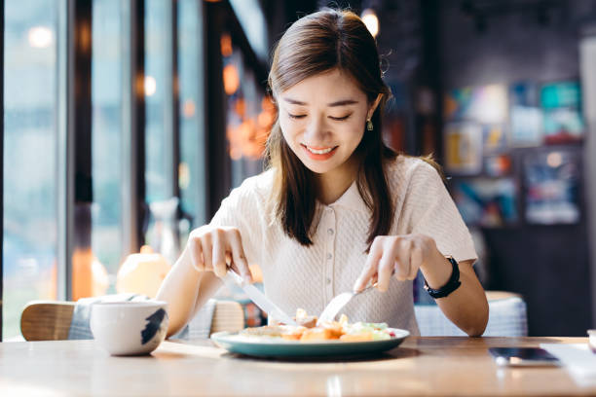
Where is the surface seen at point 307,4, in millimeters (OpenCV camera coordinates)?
(97, -2047, 6426)

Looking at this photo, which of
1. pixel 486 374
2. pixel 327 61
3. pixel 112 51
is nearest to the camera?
pixel 486 374

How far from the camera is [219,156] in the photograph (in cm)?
402

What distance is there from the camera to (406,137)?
18.7 ft

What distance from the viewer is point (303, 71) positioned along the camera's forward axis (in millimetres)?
1287

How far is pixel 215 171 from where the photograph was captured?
4.01 meters

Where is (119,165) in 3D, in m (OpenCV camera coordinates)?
(-0.74, -0.14, 2.54)

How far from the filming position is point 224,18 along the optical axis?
4180 millimetres

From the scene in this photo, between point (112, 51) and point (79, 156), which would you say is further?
point (112, 51)

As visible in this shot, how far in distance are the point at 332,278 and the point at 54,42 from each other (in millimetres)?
1269

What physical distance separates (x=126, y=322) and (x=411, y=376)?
1.48 feet

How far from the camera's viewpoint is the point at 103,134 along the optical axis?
2357 millimetres

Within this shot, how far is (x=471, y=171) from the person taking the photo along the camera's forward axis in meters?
6.00

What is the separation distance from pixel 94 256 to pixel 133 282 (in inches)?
11.7

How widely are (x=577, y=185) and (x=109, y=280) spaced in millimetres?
4732

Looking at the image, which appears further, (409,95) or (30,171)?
(409,95)

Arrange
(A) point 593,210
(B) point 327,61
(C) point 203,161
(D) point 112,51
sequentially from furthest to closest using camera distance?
(A) point 593,210 → (C) point 203,161 → (D) point 112,51 → (B) point 327,61

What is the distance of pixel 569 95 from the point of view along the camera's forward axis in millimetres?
5746

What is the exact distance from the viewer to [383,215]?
146 cm

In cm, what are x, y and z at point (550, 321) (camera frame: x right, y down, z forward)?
(236, 115, 570)

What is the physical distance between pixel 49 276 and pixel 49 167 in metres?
0.35

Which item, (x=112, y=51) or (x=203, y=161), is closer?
(x=112, y=51)

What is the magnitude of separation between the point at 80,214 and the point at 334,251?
1.03 m
